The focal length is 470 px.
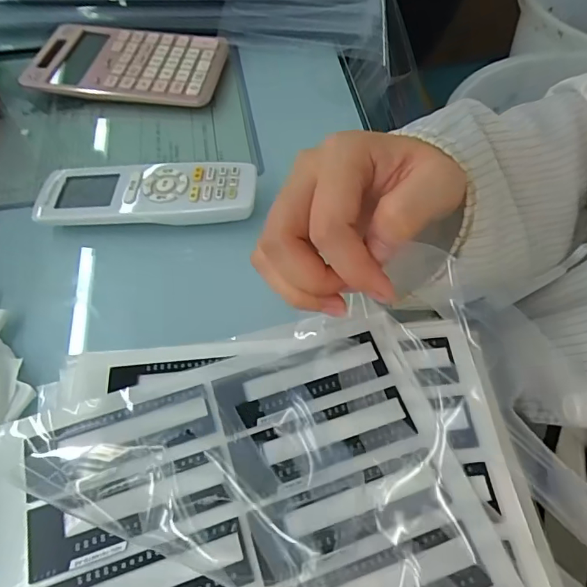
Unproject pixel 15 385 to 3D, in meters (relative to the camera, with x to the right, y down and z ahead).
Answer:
(-0.162, 0.053, 0.274)

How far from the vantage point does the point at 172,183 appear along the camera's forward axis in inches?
13.40

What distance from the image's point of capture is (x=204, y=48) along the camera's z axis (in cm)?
46.6

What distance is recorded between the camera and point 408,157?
0.215 metres

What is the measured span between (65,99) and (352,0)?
0.988 ft

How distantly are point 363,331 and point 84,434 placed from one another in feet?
0.485

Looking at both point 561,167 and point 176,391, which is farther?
point 561,167

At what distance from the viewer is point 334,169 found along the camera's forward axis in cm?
21.2

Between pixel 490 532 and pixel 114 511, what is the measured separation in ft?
0.534

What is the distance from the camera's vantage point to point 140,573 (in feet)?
0.638

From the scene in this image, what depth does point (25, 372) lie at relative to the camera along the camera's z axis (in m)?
0.284

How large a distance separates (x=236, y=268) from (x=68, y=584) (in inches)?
8.34

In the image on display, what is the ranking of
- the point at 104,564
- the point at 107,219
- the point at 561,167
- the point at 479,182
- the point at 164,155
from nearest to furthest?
1. the point at 104,564
2. the point at 479,182
3. the point at 561,167
4. the point at 107,219
5. the point at 164,155

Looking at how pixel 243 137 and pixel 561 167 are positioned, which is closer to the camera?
pixel 561 167

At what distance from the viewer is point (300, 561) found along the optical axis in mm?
195

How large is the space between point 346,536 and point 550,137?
24.8cm

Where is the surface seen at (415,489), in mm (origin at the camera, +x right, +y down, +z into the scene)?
(55, 88, 211)

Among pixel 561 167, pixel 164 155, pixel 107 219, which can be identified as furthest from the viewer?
pixel 164 155

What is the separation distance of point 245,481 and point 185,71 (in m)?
0.382

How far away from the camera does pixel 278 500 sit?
20.9 centimetres

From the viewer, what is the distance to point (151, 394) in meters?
0.236

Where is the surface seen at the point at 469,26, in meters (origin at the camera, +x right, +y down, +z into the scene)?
(0.407, -0.617, 1.088)

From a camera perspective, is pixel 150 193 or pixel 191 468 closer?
pixel 191 468
